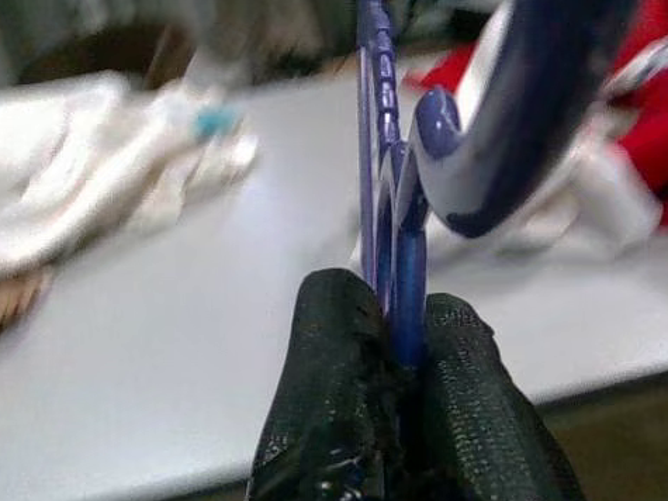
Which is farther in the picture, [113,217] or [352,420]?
[113,217]

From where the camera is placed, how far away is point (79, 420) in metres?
0.286

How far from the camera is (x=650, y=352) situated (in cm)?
26.7

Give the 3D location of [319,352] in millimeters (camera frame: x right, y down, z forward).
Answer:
(-2, 12, 69)

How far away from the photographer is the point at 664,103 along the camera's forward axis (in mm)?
367

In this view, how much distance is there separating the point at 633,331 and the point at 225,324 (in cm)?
22.3

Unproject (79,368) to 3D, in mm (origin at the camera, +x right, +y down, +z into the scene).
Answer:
(-145, 67, 325)

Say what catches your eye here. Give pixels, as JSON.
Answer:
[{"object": "hanger", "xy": [377, 144]}]

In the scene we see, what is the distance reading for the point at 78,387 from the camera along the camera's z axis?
1.013 feet

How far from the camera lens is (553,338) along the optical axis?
0.285 m

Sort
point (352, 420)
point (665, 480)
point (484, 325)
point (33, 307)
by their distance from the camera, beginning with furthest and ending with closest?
point (665, 480) → point (33, 307) → point (484, 325) → point (352, 420)

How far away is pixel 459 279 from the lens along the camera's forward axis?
0.341 meters

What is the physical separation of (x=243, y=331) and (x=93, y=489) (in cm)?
11.4

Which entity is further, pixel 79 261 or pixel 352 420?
pixel 79 261

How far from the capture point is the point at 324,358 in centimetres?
6.8

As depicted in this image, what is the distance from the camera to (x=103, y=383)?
1.014ft

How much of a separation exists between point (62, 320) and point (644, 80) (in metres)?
0.448

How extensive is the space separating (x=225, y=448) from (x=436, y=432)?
0.215 m
